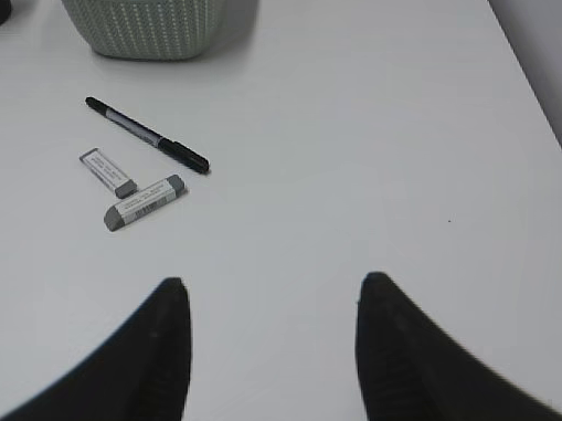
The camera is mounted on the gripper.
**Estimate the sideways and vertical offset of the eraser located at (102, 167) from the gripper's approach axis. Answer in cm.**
The gripper should go 13.4 cm left and 8.0 cm down.

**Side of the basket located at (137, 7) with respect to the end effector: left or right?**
The answer is left.

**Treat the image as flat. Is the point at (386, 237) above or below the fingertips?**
The point at (386, 237) appears above the fingertips in the image.

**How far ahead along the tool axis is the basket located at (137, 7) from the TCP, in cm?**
39.7 cm from the fingertips.

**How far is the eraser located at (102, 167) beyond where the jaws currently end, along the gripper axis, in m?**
Approximately 0.308 m.

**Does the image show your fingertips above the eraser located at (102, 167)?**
No.

